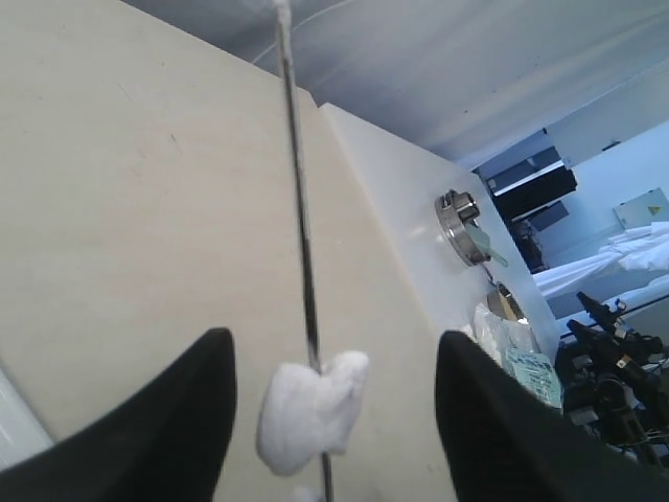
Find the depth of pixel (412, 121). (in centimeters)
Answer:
154.2 centimeters
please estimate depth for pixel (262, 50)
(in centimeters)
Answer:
94.7 centimeters
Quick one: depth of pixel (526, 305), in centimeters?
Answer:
170.2 centimeters
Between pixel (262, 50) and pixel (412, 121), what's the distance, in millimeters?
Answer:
698 millimeters
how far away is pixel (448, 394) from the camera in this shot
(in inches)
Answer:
4.3 inches
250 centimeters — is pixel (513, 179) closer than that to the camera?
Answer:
No
